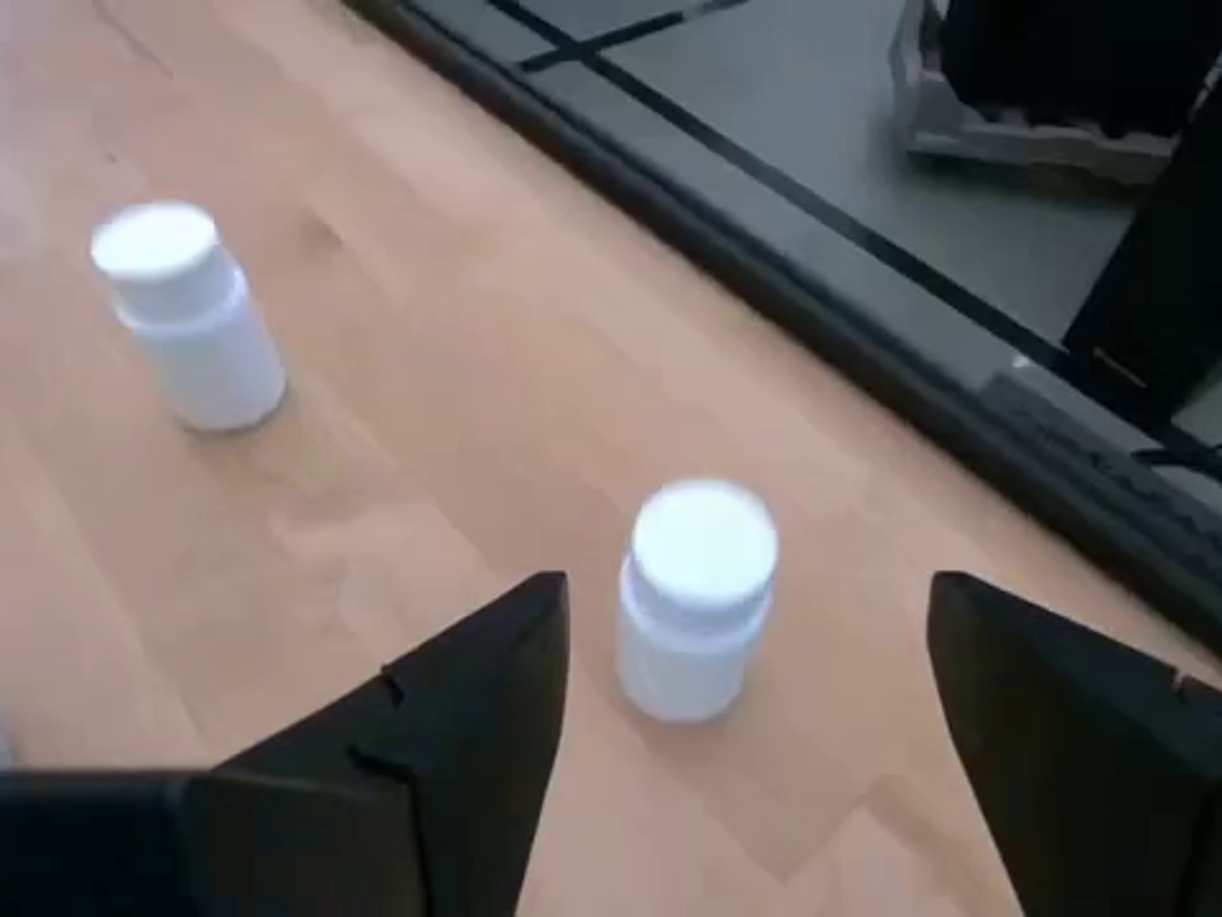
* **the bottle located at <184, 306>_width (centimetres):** 3.6
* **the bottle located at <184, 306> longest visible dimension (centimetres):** 7.9
